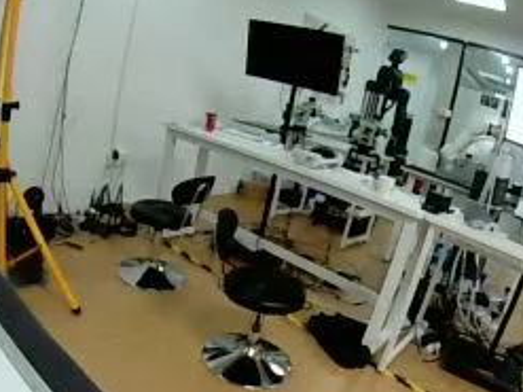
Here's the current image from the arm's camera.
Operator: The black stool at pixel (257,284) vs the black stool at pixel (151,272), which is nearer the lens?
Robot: The black stool at pixel (257,284)
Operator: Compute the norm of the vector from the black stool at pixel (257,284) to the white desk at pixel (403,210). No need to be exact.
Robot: Roughly 661 mm
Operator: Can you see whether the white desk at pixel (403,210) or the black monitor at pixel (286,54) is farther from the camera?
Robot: The black monitor
